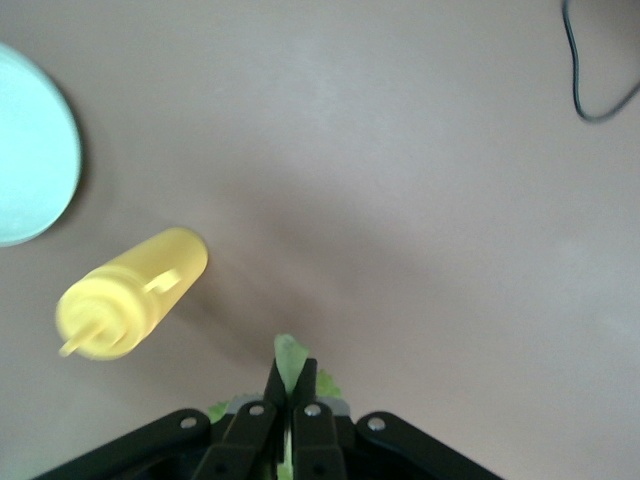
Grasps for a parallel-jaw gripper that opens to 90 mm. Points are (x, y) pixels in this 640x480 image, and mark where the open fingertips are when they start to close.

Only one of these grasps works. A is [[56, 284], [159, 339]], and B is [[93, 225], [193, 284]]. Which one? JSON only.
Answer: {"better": "A", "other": "misses"}

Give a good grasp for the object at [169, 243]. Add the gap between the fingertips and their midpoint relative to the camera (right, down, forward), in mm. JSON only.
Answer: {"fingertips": [[70, 268], [148, 353]], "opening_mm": 83, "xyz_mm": [-154, 51, 279]}

